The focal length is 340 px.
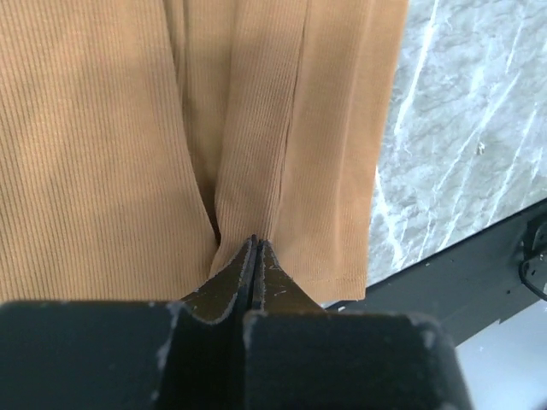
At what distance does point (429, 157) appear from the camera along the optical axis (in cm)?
21.3

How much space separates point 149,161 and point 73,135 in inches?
1.07

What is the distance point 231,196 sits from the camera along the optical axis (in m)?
0.146

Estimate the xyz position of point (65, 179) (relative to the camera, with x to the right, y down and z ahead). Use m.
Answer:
(-0.077, -0.010, 0.123)

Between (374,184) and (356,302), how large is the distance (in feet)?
0.280

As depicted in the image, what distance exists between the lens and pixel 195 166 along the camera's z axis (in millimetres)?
146

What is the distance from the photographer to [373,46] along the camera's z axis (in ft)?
0.524

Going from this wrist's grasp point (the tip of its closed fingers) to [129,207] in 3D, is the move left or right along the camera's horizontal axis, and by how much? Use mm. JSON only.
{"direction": "left", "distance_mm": 52}

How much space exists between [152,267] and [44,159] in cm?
5.9

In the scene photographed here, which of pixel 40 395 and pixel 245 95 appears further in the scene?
pixel 245 95

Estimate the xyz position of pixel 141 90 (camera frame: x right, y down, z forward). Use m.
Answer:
(-0.048, -0.043, 0.122)

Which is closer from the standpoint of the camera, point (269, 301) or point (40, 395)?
point (40, 395)

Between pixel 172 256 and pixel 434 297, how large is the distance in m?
0.220

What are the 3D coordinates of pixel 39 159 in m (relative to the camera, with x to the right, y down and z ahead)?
(-0.083, -0.017, 0.118)

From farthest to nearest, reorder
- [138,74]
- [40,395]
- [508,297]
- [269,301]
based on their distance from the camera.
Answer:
[508,297] > [138,74] > [269,301] > [40,395]

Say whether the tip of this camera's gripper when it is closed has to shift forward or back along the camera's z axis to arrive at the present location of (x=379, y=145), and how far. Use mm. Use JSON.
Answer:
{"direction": "forward", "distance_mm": 31}

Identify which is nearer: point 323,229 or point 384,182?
point 323,229

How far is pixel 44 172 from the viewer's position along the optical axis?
0.391ft

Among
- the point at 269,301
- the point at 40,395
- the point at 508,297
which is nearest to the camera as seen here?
the point at 40,395

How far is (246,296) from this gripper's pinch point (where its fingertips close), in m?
0.064

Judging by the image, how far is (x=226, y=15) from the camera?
0.431ft

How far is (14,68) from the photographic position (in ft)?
0.351

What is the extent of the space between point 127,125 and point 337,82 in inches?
3.71

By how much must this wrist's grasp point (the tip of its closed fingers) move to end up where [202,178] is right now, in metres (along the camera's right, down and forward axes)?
(-0.025, -0.031, -0.001)

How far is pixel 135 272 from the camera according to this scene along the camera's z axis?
0.143m

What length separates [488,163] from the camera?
0.793ft
